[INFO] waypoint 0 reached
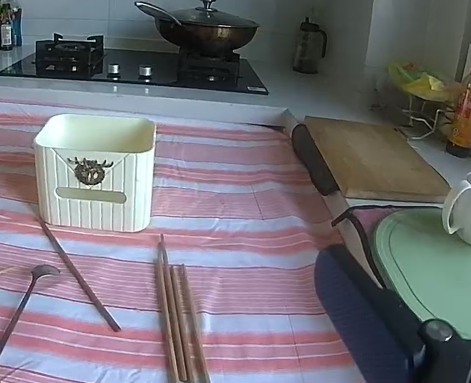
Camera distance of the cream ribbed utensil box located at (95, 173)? 19.3 in
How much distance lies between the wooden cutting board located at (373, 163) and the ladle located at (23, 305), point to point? 22.9 in
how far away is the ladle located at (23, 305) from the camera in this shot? 15.2 in
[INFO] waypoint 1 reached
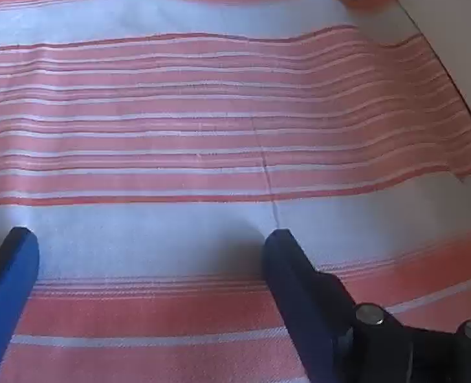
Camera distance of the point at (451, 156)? 6.1 in
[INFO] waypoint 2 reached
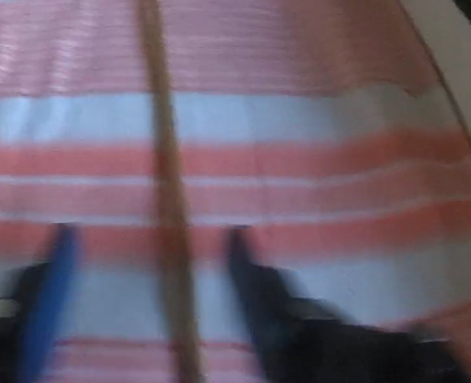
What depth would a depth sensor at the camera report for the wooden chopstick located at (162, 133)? 6.5 in
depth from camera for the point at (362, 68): 7.5 in
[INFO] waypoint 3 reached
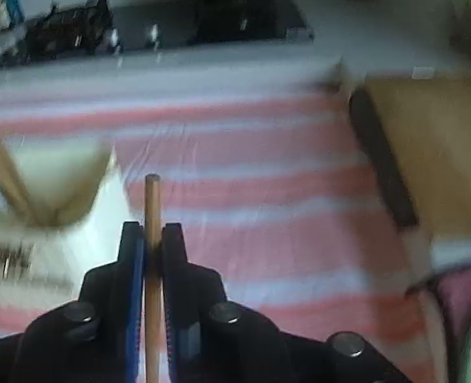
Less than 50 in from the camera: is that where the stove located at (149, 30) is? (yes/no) Yes
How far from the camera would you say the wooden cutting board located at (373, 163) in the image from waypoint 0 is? 26.6 in
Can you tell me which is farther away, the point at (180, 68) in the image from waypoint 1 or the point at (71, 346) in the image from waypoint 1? The point at (180, 68) in the image from waypoint 1
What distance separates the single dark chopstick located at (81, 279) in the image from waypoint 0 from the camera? 17.5 in
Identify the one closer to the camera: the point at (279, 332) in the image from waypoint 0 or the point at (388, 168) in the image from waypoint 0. The point at (279, 332) in the image from waypoint 0
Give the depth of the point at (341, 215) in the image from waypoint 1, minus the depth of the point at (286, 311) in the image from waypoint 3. -8.8 in
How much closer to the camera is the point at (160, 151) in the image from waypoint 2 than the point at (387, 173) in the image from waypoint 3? 10.7 in
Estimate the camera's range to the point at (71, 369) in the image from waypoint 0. 13.3 in
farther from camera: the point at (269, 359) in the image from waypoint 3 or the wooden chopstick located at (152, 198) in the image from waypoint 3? The wooden chopstick located at (152, 198) in the image from waypoint 3
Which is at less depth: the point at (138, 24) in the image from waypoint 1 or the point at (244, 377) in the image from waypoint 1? The point at (244, 377) in the image from waypoint 1
